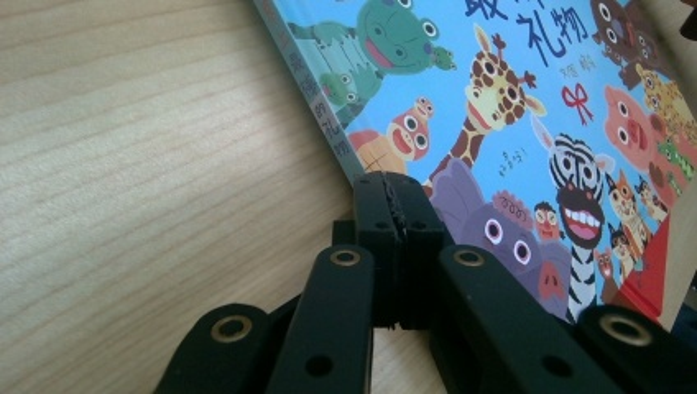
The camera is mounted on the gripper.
| which farther the point at <497, 64> or the point at <143, 284> | The point at <497, 64> |
| est. distance the point at <574, 148> to the point at <143, 284> | 20.8 centimetres |
| depth reading for the point at <68, 161> | 9.1 centimetres |
| depth to the point at <326, 84> | 11.0 centimetres |
| the point at <530, 114> depth value | 17.9 centimetres |
